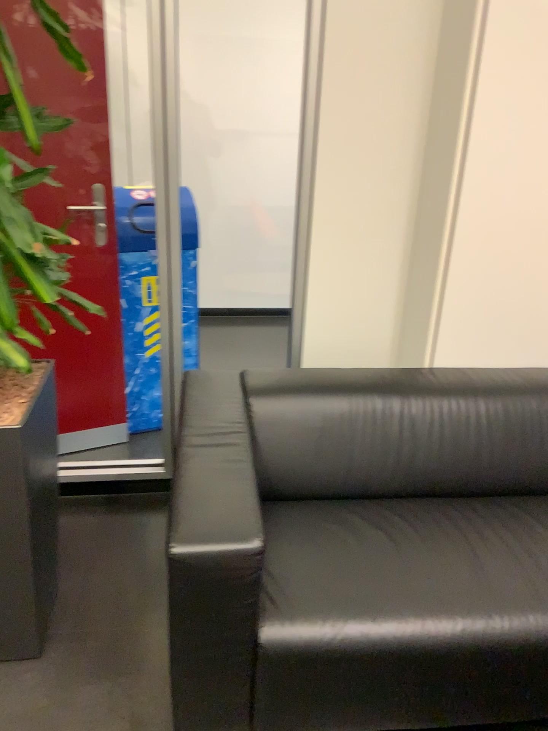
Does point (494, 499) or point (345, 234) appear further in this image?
point (345, 234)

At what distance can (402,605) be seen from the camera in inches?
52.4

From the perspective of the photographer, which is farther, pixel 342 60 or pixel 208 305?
pixel 208 305

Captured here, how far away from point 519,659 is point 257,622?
0.60 m

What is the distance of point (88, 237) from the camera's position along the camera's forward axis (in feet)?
7.40

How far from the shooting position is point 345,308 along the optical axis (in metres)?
2.16

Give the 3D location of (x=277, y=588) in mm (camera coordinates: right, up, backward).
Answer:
(9, -515, -1359)

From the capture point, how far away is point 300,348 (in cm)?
219

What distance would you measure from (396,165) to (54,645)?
5.89 ft

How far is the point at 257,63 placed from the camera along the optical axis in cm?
383

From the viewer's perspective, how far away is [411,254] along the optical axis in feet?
6.74

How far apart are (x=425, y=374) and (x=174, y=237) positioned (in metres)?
0.93

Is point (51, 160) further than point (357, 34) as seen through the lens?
Yes

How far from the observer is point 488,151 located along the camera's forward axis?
1771 mm

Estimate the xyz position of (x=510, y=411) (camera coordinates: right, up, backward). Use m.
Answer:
(0.71, -0.16, -1.82)

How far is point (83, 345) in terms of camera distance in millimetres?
2523

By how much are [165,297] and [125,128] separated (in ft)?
7.12

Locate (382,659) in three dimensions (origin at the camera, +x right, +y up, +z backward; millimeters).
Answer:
(235, -647, -1305)

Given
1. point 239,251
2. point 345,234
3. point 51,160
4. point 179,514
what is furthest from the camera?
point 239,251

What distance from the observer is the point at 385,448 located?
5.85ft

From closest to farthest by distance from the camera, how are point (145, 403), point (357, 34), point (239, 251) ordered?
point (357, 34) < point (145, 403) < point (239, 251)

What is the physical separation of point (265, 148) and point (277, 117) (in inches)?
8.2

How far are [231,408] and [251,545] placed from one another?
0.55m
